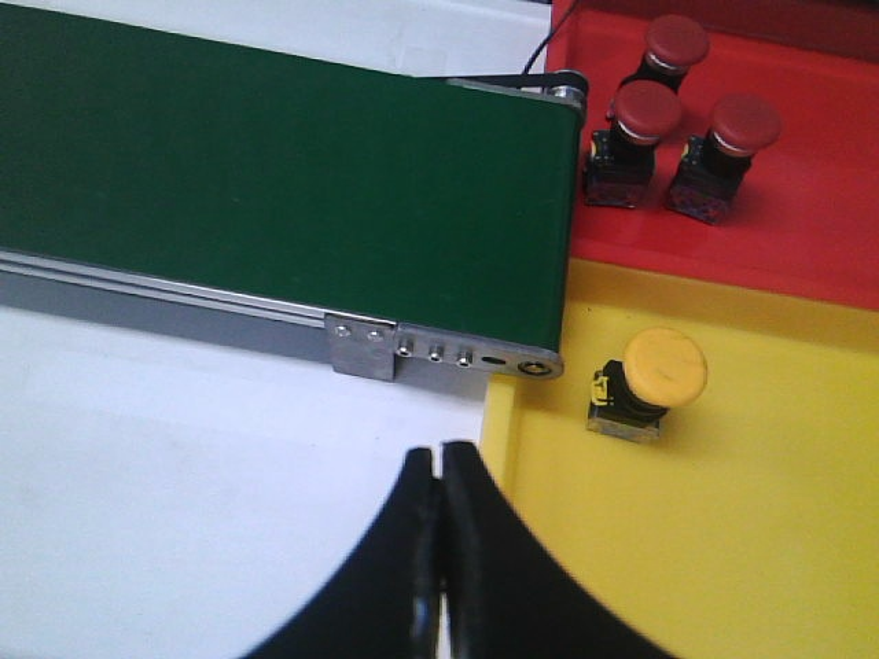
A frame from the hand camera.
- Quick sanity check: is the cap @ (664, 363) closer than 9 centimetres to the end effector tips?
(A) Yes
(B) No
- (B)
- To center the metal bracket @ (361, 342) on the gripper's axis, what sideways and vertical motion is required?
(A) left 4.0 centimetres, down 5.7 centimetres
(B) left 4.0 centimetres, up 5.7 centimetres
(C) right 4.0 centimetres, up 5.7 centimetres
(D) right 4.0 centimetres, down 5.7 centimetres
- (A)
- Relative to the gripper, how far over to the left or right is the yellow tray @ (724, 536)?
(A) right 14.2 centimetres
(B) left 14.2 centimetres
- (A)
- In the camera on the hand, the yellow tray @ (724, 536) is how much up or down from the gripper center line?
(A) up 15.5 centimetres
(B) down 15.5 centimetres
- (B)
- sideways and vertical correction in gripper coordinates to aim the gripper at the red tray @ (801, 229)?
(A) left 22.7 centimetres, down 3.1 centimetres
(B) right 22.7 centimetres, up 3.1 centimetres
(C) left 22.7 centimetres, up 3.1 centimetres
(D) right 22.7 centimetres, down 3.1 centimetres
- (D)
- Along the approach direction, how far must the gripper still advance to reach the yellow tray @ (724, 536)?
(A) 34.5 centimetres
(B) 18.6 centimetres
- (B)
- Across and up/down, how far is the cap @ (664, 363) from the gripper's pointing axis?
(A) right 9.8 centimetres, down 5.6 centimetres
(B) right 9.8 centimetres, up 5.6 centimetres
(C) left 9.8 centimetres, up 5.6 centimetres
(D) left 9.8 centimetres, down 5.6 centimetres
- (A)
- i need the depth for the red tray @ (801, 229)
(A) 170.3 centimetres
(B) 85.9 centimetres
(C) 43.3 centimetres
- (C)
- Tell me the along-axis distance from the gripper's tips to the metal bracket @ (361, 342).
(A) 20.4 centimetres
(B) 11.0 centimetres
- (A)
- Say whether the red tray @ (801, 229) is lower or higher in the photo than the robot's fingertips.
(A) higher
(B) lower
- (A)
